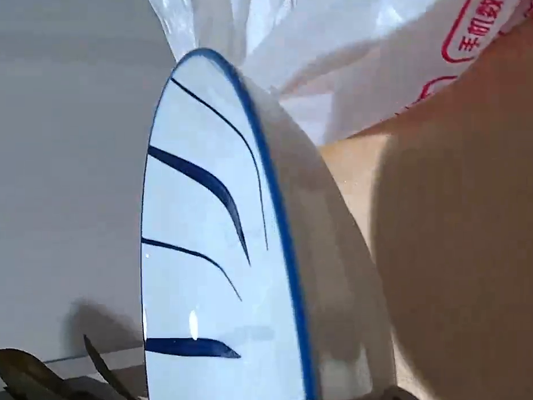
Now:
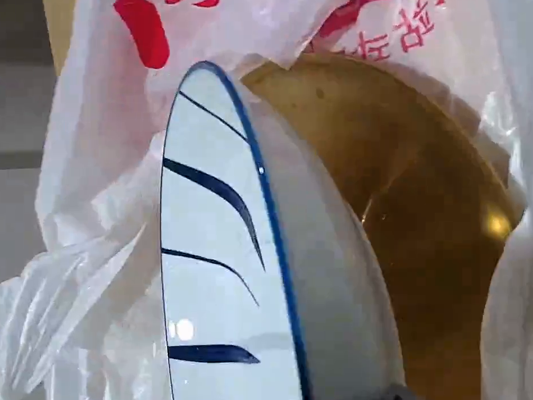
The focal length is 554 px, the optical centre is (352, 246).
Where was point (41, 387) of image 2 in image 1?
out of view
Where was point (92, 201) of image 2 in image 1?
out of view
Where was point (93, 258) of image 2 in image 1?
out of view
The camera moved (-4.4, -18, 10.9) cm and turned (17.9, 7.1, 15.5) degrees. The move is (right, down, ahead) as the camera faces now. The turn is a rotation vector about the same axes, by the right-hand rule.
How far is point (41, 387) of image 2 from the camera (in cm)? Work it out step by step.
Same point in image 1: out of view, so can't triangulate
Depth by eye: about 28.6 cm
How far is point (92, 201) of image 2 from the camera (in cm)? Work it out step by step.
Same point in image 1: out of view, so can't triangulate
Depth by eye: about 27.5 cm
